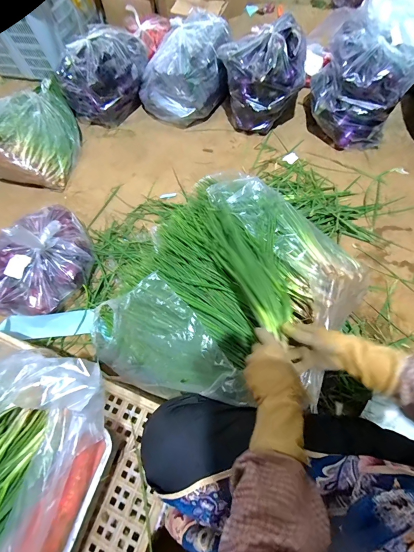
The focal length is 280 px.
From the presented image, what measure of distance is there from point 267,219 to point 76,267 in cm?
58.2

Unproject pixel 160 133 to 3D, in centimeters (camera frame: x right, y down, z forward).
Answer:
(-20.6, -62.8, 124.0)

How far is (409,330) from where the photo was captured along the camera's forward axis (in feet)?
2.650

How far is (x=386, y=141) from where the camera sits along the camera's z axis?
44.00 inches

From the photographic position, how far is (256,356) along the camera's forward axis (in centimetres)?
41.9

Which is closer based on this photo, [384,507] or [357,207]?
[384,507]

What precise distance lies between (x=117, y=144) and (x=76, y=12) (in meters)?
0.738

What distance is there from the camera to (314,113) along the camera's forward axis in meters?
1.114

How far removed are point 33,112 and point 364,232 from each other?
1297 millimetres

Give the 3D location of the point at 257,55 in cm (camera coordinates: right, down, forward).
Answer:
(18.3, -79.5, 101.4)

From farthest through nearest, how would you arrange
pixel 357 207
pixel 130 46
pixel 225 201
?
pixel 130 46 → pixel 357 207 → pixel 225 201

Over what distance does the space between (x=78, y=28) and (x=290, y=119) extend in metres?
1.122

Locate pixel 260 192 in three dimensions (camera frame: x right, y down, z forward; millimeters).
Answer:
(132, -208, 699)

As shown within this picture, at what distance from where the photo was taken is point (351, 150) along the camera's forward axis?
1120 millimetres

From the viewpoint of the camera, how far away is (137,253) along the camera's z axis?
904 millimetres

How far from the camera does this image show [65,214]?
3.069ft

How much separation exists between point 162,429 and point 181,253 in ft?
1.409

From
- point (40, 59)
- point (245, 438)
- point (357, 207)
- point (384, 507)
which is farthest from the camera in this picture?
point (40, 59)

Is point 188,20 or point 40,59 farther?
point 40,59

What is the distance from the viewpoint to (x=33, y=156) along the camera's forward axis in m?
1.049

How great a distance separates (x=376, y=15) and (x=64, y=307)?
152.9 cm

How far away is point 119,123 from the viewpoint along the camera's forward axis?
1.256 m

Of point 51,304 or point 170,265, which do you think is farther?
point 51,304
